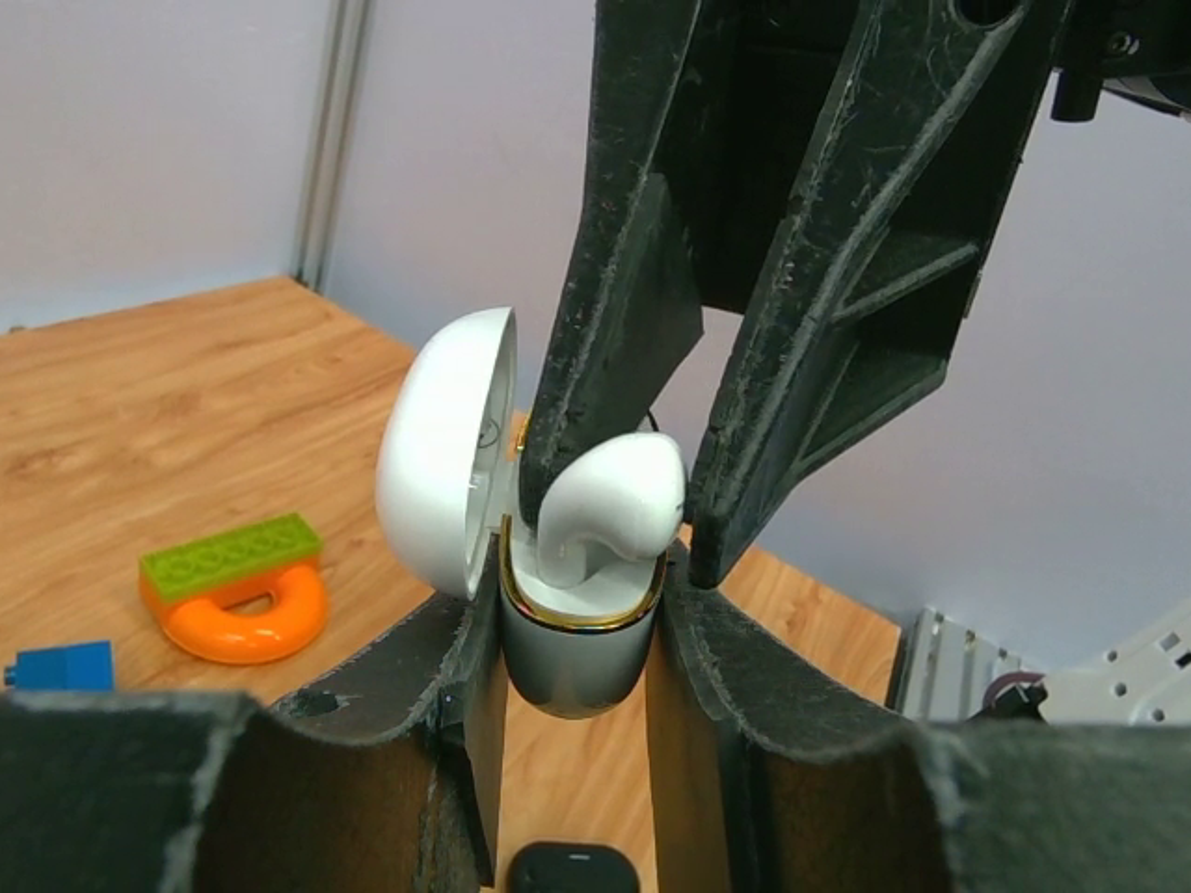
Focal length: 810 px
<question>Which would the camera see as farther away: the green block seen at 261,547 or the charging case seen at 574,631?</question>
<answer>the green block</answer>
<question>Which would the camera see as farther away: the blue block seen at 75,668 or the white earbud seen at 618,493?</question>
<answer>the blue block</answer>
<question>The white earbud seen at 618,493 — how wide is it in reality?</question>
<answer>roughly 1.3cm</answer>
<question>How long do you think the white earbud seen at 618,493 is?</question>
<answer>roughly 1.9cm</answer>
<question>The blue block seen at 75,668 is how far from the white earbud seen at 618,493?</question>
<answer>roughly 38.6cm</answer>
